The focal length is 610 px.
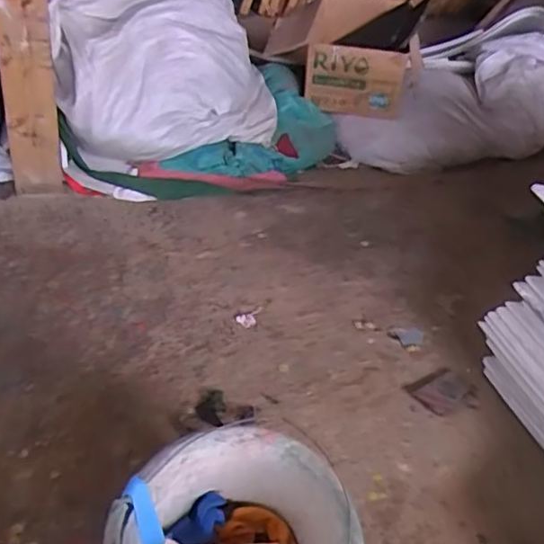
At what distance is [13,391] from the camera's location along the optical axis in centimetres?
89.9

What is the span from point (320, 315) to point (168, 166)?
19.52 inches

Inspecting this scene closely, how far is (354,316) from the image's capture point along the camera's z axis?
3.735 feet

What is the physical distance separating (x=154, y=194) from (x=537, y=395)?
87.7 centimetres

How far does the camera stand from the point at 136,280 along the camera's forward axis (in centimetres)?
113.2

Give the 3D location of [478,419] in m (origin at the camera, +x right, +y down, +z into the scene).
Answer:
(0.322, 0.230, 0.956)

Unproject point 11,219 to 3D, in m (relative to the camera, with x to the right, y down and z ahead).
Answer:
(-0.522, -0.104, 1.213)

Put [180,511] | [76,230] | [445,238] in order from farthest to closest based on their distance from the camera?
[445,238] > [76,230] > [180,511]

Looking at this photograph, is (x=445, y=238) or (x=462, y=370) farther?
(x=445, y=238)

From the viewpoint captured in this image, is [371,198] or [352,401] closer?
[352,401]

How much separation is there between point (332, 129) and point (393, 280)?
51.8 centimetres

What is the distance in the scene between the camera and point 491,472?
87.4cm

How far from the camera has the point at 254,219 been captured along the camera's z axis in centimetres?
131.5

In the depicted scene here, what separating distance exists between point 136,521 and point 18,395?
36.5 cm

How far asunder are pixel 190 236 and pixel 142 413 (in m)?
0.465

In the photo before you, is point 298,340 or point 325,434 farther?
point 298,340

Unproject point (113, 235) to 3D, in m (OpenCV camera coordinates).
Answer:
(-0.326, -0.076, 1.250)

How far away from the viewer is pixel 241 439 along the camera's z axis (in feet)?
2.316

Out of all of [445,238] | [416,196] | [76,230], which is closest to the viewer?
[76,230]

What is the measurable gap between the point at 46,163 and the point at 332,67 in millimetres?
730

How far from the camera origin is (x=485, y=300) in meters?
1.170

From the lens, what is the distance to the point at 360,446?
35.00 inches

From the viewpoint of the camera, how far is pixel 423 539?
79.1cm
